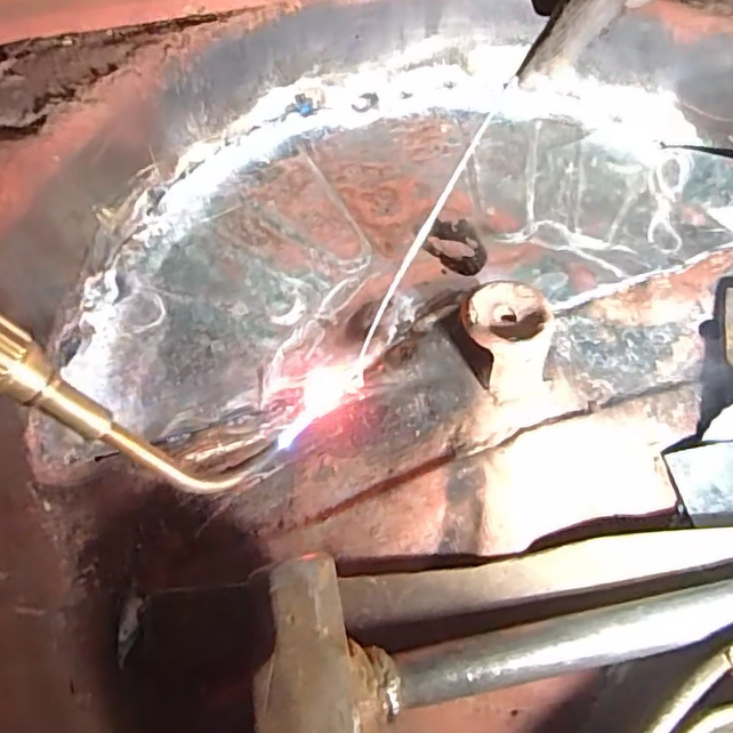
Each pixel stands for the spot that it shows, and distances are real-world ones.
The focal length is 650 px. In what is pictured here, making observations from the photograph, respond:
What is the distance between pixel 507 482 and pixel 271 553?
5.78 inches

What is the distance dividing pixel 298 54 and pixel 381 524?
0.354 m

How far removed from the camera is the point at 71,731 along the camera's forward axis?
1.061ft

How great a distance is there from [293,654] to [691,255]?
400mm

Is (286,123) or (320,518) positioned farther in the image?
(286,123)

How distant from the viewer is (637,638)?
345mm

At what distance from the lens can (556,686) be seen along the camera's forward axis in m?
0.373

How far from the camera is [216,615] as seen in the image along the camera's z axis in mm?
381

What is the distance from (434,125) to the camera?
0.556 metres

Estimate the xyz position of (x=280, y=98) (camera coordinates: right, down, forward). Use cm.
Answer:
(-7.1, -22.1, 51.8)

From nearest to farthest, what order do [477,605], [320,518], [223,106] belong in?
[477,605] < [320,518] < [223,106]

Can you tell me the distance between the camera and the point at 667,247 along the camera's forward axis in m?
0.499

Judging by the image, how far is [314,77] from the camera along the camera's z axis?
0.519 meters

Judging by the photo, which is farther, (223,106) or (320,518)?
(223,106)

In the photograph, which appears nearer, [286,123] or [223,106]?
[223,106]

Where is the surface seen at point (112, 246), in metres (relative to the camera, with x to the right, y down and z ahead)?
(-0.178, -0.087, 0.462)

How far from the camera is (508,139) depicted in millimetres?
554

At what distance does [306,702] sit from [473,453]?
161 millimetres

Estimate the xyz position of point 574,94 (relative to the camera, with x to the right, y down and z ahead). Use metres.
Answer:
(0.185, -0.242, 0.544)

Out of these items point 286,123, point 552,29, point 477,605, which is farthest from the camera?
point 286,123

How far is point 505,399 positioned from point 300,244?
0.651 ft

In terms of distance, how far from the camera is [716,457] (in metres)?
0.426

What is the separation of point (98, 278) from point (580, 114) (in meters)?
0.419
